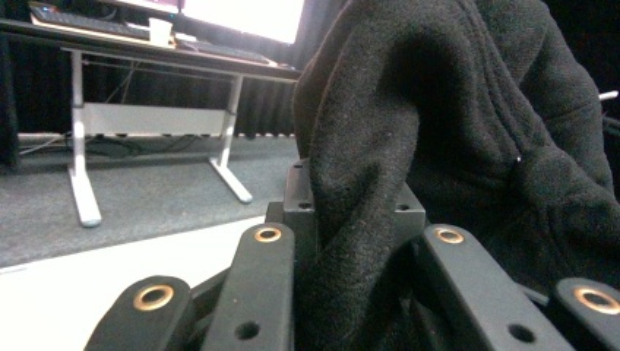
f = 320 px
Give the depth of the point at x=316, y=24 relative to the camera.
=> The point at x=316, y=24 sits about 2249 millimetres away.
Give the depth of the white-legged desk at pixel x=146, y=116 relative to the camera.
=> The white-legged desk at pixel x=146, y=116 sits about 1626 millimetres away.
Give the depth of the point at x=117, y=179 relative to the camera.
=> The point at x=117, y=179 sits about 1666 millimetres away.
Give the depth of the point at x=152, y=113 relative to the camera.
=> The point at x=152, y=113 sits about 1633 millimetres away.
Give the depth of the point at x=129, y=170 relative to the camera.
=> The point at x=129, y=170 sits about 1769 millimetres away.
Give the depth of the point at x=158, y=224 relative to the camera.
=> The point at x=158, y=224 sits about 1458 millimetres away.
